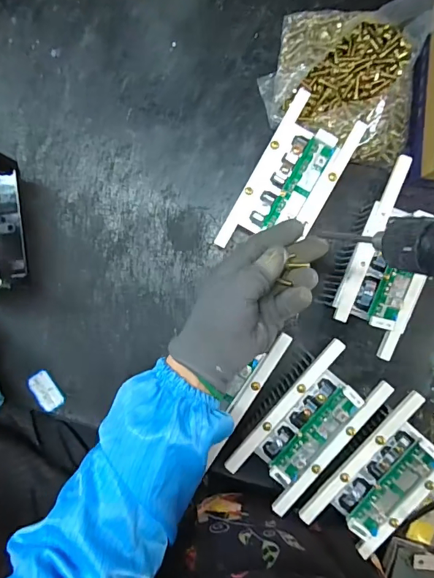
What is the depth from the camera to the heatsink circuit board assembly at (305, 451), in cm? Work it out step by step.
Opposite edges: (386, 382), (272, 511)
True size parallel to the image plane ≈ 18.9 cm
Size in pixels = √((386 − 272)² + (511 − 382)²) = 172 px
Focal length ≈ 420 px
Depth = focal length × true size / size in pixels = 420 × 18.9 / 172 = 46.2 cm
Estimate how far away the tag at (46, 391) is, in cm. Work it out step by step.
Opposite edges: (33, 374), (57, 409)
True size parallel to the image plane ≈ 5.0 cm
Size in pixels = √((57 − 33)² + (409 − 374)²) = 42 px
Depth = focal length × true size / size in pixels = 420 × 5.0 / 42 = 50.0 cm
